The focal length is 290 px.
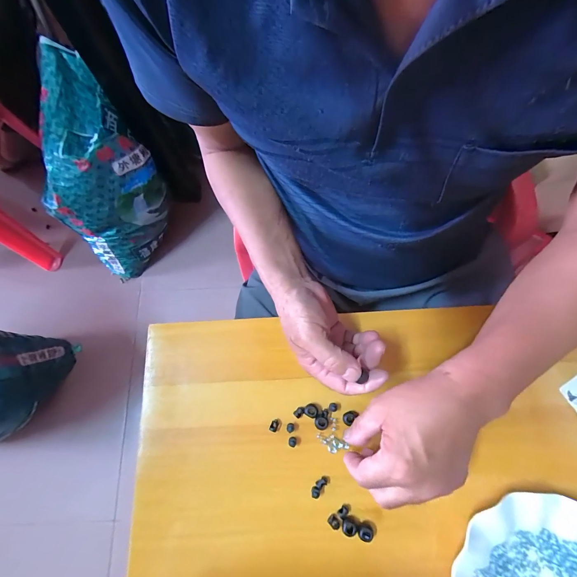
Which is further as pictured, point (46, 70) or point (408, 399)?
point (46, 70)

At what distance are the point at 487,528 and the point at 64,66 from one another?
1074 millimetres

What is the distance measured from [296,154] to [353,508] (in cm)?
35.4

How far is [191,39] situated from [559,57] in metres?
0.212

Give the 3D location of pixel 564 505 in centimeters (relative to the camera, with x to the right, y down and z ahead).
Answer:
(27.4, 21.6, 29.1)

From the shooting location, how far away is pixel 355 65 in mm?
177

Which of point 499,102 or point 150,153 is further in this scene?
point 150,153

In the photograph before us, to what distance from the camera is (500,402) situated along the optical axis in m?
0.244

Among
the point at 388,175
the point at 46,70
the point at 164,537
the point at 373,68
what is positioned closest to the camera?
the point at 373,68

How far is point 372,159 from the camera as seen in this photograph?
0.239 metres

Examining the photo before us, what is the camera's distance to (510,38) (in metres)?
0.156

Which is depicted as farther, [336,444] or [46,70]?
[46,70]

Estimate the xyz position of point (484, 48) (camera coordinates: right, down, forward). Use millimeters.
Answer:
(109, -133, 163)

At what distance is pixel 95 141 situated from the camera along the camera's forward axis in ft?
1.975

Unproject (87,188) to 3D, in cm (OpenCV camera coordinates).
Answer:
(-45.0, -22.2, 65.3)

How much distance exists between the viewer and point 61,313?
0.974m

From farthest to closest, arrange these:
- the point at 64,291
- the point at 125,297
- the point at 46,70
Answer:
the point at 125,297 > the point at 64,291 > the point at 46,70

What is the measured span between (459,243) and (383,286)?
0.130 m

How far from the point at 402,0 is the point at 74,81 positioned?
80.8 cm

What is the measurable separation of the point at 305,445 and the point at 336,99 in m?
0.330

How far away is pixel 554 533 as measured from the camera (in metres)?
0.292

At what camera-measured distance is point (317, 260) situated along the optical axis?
0.410 m

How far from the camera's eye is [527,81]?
172 mm
